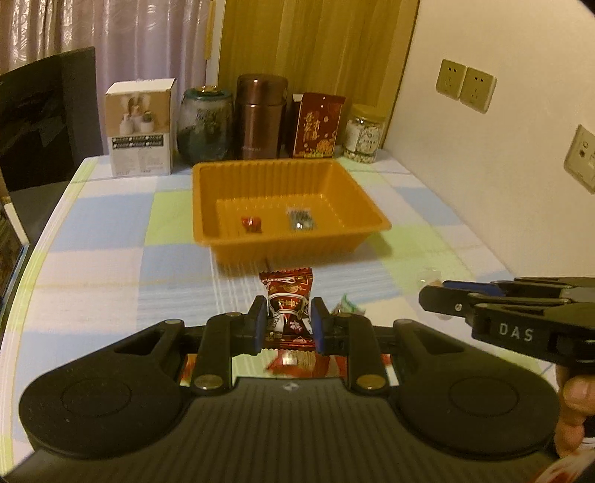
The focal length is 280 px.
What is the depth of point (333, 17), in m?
0.502
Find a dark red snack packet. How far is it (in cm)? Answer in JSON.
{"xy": [287, 297], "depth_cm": 15.2}
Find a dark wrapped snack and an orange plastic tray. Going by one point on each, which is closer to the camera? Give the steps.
Dark wrapped snack: at (301, 219), depth ≈ 42.8 cm
Orange plastic tray: at (290, 172), depth ≈ 49.7 cm
Depths: 42.8 < 49.7
Closer to the camera: dark wrapped snack
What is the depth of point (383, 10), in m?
0.506
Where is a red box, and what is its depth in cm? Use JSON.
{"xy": [316, 125], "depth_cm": 59.2}
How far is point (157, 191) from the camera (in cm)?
47.1
